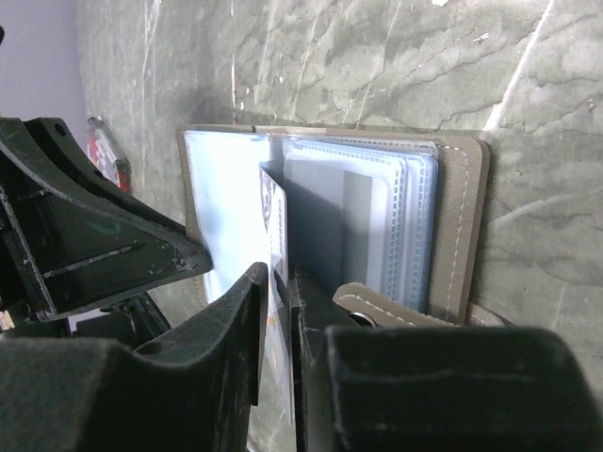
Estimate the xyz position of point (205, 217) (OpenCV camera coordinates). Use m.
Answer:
(-0.049, -0.005, 0.207)

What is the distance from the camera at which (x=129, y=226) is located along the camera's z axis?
0.664 ft

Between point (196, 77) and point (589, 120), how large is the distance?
204 millimetres

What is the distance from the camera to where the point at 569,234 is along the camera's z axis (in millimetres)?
85

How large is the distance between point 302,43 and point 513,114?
8.5 centimetres

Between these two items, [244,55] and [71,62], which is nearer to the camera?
[244,55]

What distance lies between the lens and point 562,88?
0.081 m

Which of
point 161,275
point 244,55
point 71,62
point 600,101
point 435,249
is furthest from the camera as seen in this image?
point 71,62

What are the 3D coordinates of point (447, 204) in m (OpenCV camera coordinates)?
(0.037, -0.005, 0.104)

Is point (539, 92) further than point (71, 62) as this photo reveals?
No

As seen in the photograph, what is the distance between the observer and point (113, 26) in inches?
14.93

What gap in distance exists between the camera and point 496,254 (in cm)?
9.9

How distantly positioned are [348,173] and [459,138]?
0.115ft

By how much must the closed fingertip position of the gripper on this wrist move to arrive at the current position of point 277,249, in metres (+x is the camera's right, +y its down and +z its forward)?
(-0.001, -0.009, 0.003)

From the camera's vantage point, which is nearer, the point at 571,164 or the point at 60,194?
the point at 571,164

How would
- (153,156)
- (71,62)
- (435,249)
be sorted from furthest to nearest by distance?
(71,62) → (153,156) → (435,249)

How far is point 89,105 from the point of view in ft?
1.880

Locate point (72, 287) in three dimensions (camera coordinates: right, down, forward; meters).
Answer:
(-0.117, 0.032, 0.206)

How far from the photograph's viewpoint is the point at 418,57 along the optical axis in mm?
108

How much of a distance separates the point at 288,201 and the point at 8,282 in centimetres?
14.8

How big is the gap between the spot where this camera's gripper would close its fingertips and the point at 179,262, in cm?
8.3

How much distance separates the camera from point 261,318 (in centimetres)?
13.8

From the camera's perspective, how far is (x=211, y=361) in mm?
64

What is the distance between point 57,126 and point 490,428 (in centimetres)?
25.5

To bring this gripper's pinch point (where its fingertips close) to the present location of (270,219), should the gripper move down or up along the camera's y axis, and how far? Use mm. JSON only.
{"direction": "up", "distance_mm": 20}

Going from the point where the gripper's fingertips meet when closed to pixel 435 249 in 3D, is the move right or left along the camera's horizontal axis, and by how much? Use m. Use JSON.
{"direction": "right", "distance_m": 0.044}
